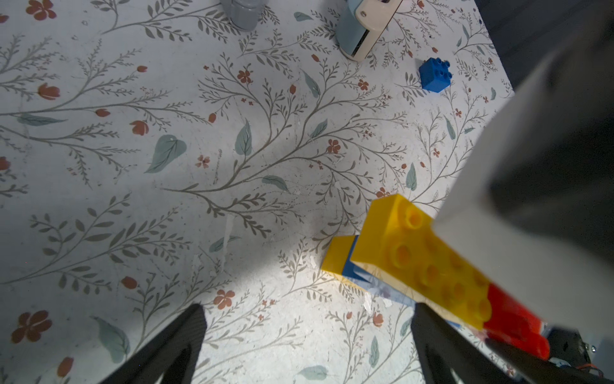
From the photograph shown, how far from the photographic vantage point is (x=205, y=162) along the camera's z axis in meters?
0.177

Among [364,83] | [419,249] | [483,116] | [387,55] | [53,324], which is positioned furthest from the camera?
[483,116]

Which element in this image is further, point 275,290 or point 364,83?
point 364,83

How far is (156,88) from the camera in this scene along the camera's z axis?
17.4cm

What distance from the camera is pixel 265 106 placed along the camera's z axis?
0.677 ft

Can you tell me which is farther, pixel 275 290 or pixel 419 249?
pixel 275 290

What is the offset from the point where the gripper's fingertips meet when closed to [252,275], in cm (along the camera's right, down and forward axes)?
(-4.4, 1.3, 7.9)

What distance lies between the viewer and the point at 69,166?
14.5 cm

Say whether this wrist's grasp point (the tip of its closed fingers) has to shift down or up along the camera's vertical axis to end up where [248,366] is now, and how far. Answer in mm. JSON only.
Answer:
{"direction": "down", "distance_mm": 72}

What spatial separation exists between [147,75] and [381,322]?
290 mm

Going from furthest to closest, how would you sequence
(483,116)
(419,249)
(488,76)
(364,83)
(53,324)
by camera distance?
(488,76) > (483,116) > (364,83) > (53,324) > (419,249)

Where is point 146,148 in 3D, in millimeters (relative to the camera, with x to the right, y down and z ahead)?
(-122, -31, 163)

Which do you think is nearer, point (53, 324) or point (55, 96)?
point (53, 324)

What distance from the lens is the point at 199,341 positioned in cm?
9.1

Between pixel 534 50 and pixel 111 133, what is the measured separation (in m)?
0.662

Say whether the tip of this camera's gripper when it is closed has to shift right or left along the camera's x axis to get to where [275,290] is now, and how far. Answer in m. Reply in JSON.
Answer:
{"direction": "left", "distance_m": 0.026}

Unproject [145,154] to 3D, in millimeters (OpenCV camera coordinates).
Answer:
(-122, -27, 162)

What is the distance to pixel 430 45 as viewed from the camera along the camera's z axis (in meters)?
0.324

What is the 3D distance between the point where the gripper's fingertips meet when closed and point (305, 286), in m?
0.097

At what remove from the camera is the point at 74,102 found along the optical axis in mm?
152

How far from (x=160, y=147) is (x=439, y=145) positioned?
1.045ft

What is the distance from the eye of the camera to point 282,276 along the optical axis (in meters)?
0.183

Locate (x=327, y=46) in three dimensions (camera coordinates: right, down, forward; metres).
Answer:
(0.025, -0.157, 0.249)

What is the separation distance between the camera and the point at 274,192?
0.194 meters

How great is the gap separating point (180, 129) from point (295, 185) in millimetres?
105

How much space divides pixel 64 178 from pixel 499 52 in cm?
68.9

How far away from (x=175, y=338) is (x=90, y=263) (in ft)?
0.379
